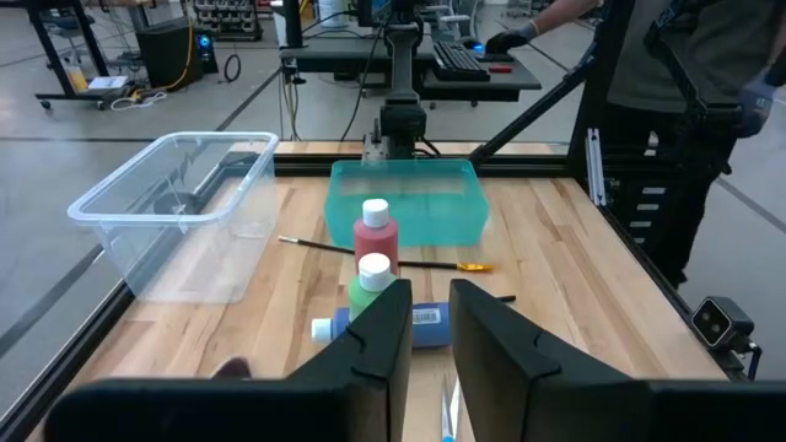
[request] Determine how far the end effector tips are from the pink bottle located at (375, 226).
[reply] 31.7 cm.
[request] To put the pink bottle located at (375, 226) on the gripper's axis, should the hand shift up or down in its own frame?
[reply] Down.
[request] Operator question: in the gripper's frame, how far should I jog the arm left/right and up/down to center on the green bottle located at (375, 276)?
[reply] 2.8 cm to the left and 9.9 cm down.
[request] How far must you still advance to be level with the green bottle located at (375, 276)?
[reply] 20.2 cm.
